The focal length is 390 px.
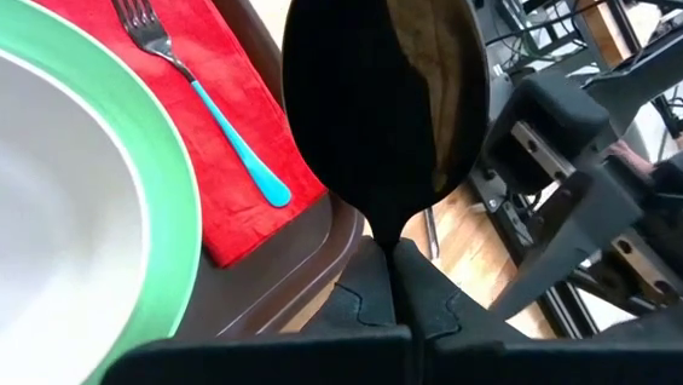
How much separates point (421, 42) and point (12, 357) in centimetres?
23.3

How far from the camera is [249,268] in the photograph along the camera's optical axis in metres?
0.293

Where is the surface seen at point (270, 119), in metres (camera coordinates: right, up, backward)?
(-0.058, 0.060, -0.324)

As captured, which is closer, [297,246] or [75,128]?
[75,128]

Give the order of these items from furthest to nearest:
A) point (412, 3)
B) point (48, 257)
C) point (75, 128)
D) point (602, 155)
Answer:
point (48, 257) > point (75, 128) > point (602, 155) > point (412, 3)

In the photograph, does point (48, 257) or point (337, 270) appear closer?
point (48, 257)

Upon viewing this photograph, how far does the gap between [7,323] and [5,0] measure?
0.168 metres

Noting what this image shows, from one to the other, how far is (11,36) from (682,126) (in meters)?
1.695

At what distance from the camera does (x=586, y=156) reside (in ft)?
0.570

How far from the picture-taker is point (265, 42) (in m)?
0.333

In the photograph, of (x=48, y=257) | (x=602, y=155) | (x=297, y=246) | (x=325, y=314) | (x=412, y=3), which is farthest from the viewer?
(x=297, y=246)

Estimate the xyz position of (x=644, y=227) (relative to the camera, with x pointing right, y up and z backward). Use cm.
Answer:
(12.6, -1.4, -15.5)

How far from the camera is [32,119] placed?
192 millimetres

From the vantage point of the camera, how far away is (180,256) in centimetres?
23.7

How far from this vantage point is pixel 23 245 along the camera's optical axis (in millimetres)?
213

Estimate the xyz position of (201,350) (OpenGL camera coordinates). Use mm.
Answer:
(-12, -14, -35)

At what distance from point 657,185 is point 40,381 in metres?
0.269

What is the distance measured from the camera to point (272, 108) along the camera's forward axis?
0.327 meters

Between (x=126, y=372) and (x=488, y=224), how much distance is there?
502 mm

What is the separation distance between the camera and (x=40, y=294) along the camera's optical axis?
209mm

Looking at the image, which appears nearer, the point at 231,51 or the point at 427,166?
the point at 427,166

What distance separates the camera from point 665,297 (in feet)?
0.513

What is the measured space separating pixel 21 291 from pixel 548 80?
0.279 metres
